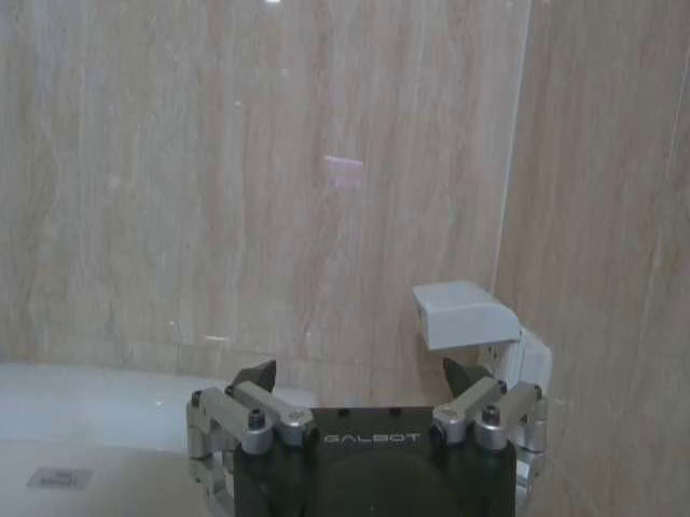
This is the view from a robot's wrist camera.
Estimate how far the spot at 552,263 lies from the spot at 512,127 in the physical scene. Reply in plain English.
It's about 7.4 inches.

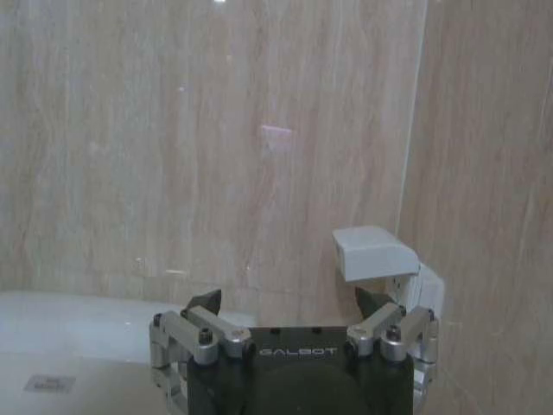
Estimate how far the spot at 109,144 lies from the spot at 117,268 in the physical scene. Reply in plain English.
It's about 6.6 inches.

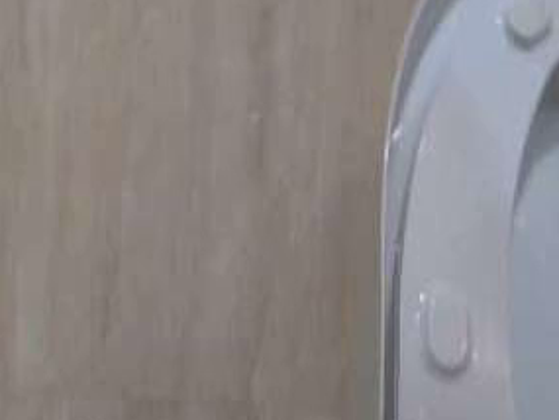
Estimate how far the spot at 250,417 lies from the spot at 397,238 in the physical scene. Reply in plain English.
It's about 14.2 inches.

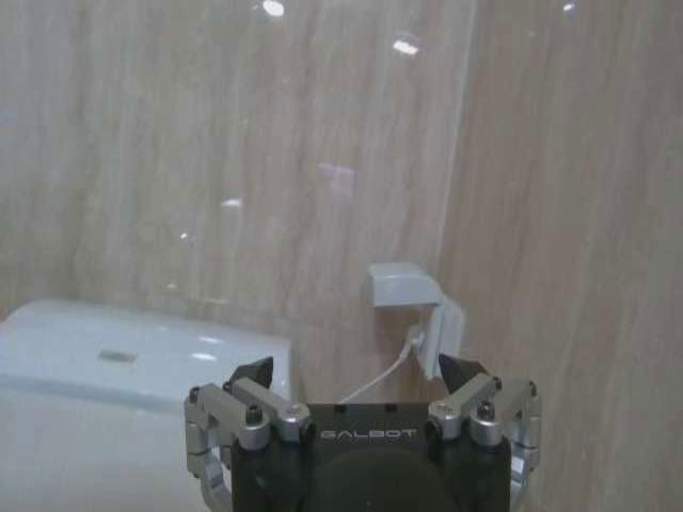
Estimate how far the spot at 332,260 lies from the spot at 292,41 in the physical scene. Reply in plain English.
It's about 12.5 inches.

